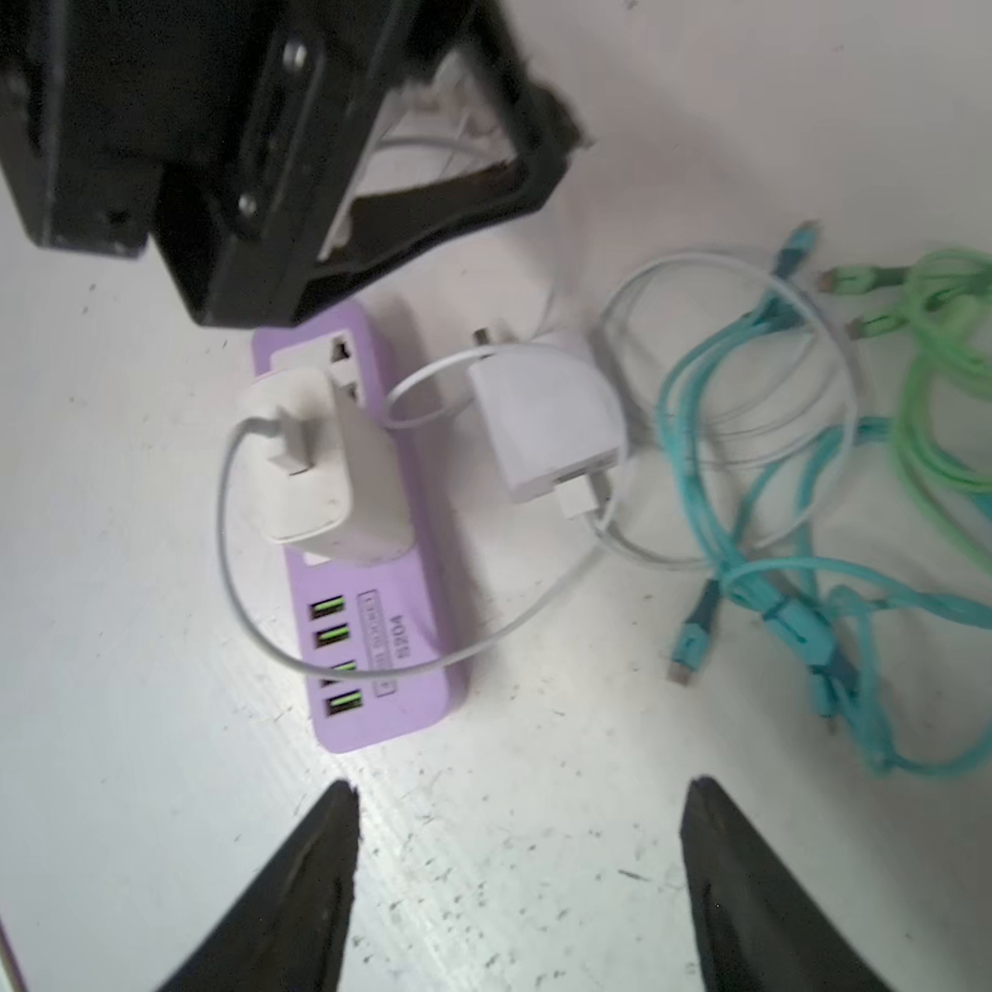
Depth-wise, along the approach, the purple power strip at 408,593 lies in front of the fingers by 0.099 m.
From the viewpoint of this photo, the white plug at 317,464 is 0.147 m away.
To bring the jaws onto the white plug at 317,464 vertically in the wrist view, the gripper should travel 0.027 m up.
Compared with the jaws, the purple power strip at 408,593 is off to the left.
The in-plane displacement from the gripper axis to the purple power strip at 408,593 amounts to 0.039 m to the left and 0.033 m down.
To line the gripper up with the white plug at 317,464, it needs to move 0.053 m to the left.
